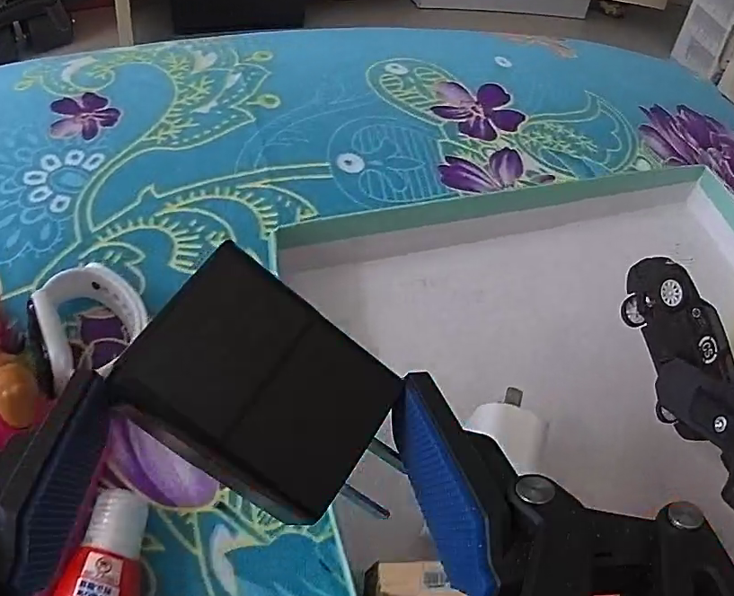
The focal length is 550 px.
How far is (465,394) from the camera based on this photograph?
0.227 meters

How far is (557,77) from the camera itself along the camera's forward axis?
15.13 inches

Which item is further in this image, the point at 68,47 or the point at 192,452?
the point at 68,47

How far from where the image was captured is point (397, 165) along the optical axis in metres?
0.300

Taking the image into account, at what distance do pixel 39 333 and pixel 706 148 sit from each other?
1.526 ft

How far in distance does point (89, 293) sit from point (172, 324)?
0.465 feet

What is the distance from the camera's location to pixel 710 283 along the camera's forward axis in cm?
29.1

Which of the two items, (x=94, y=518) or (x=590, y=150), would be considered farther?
(x=590, y=150)

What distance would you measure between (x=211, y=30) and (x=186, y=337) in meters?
1.252

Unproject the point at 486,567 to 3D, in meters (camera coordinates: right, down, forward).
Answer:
(0.019, 0.040, 0.074)

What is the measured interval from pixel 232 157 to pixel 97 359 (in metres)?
0.131

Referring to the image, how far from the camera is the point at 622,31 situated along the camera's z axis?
1594 millimetres

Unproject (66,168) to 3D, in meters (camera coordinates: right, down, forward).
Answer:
(-0.157, -0.067, 0.254)

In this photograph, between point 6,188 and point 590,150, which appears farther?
point 590,150

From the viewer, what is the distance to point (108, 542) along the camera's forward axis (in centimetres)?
15.4

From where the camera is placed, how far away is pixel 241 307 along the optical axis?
10.9 cm

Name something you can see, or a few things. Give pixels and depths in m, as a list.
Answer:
- white wristband (92,309): 0.219 m
- black rectangular box (262,391): 0.105 m
- car (676,309): 0.181 m
- white tray (506,204): 0.266 m

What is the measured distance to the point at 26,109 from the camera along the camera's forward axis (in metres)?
0.273
